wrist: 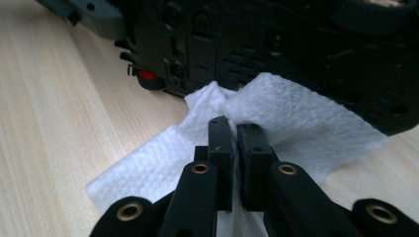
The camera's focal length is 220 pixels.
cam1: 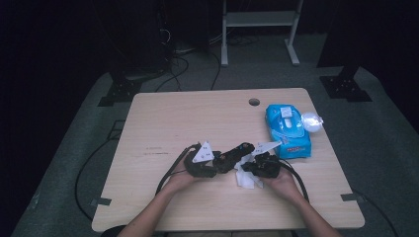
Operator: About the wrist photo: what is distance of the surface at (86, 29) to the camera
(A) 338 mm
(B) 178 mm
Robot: B
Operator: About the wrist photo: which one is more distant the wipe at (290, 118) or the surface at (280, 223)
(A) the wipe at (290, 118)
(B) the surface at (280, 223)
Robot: A
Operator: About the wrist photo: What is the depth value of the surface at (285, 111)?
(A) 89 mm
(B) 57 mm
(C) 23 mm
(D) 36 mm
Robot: A
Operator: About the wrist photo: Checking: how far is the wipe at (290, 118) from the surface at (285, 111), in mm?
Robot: 6 mm.
